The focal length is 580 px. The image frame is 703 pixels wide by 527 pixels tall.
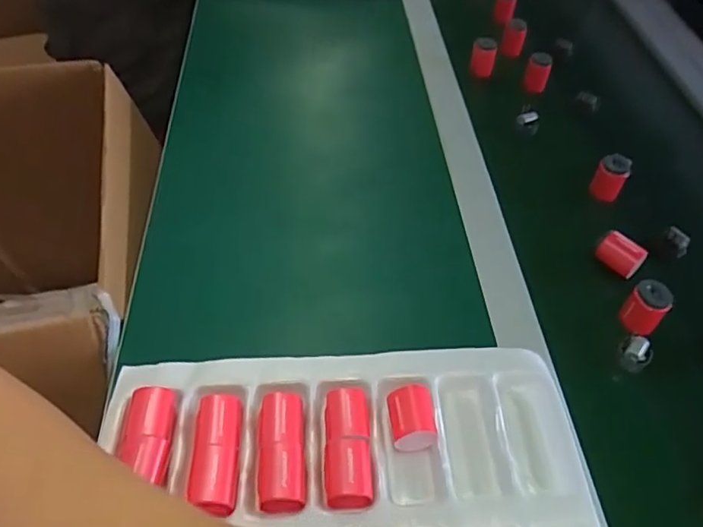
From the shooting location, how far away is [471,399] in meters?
0.431

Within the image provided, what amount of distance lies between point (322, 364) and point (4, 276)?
1.940ft

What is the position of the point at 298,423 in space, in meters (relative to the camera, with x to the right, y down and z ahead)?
(-0.035, 0.108, 0.390)

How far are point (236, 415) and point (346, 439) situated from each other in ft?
0.254

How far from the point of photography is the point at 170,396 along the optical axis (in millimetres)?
402

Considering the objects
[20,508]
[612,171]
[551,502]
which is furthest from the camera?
[612,171]

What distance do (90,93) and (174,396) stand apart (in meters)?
0.408

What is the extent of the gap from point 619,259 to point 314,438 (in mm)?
320

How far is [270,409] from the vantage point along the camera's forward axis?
15.21 inches

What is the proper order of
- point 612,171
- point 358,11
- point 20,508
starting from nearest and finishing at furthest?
1. point 20,508
2. point 612,171
3. point 358,11

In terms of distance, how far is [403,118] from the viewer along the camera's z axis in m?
0.646

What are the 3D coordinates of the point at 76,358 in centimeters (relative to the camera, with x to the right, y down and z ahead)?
(-20.6, 7.1, 44.1)

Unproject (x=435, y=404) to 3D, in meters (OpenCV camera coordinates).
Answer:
(0.060, 0.101, 0.410)

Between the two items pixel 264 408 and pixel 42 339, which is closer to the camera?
pixel 264 408

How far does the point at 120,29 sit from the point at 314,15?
0.351m

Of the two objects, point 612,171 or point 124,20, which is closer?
point 612,171

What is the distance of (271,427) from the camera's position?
37.9cm

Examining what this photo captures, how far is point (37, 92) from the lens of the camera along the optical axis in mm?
653

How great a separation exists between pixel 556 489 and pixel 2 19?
1.660 metres

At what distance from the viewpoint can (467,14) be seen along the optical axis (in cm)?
105.6

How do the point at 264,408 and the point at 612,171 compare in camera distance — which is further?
the point at 612,171

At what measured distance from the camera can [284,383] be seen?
0.415m

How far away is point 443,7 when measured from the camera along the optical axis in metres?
1.075
